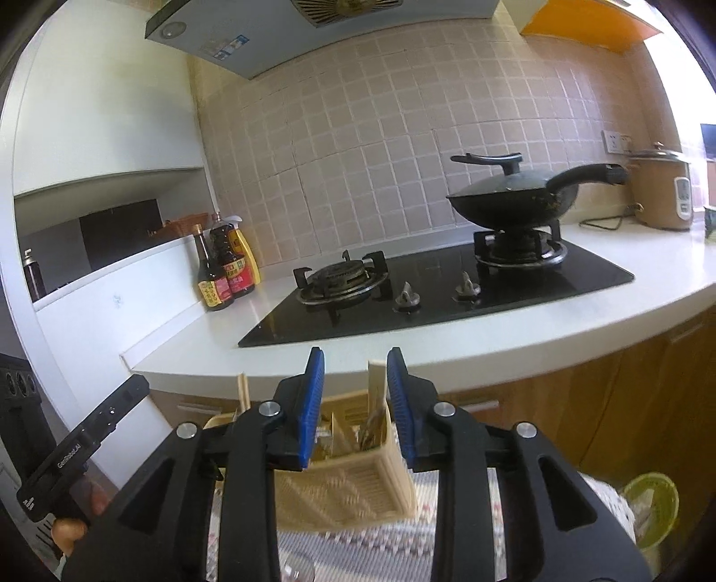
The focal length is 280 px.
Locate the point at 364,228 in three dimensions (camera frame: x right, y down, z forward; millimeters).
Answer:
(21, -204, 879)

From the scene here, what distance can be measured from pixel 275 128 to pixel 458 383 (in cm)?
92.4

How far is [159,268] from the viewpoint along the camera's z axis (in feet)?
2.142

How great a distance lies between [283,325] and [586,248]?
0.702 m

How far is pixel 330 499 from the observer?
19.0 cm

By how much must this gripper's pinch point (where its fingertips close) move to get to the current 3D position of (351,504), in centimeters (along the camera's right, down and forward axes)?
(-0.6, 15.7, 6.6)

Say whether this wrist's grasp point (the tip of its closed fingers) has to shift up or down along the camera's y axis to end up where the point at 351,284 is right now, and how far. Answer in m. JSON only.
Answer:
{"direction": "up", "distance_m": 0.051}

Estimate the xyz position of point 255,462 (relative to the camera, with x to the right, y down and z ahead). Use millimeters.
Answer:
(-26, 43, 56)

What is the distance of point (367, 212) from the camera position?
2.816ft

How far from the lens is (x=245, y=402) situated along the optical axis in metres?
0.236

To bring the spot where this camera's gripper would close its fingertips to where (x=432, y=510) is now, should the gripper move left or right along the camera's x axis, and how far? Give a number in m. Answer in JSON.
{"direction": "right", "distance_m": 0.080}

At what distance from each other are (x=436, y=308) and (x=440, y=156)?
1.858 feet

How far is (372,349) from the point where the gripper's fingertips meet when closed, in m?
0.242

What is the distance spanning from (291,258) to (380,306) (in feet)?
1.864

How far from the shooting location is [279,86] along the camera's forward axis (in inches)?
28.94

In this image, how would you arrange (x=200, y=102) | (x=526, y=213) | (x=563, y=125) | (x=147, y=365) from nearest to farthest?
(x=526, y=213) < (x=147, y=365) < (x=563, y=125) < (x=200, y=102)

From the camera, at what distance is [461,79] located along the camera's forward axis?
0.629 m

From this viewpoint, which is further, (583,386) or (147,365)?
(147,365)

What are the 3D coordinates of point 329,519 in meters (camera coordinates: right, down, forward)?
(-0.029, 0.230, 0.207)

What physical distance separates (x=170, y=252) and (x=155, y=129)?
44.7 cm

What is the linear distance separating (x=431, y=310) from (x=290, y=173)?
2.290 ft

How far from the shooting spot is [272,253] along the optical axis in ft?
3.195

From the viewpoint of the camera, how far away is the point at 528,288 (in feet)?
1.272

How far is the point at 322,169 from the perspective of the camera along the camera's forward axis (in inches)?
32.67

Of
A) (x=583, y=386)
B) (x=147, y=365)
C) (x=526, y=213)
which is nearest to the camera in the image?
(x=583, y=386)

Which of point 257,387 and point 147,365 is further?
point 147,365

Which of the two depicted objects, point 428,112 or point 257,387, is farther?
point 428,112
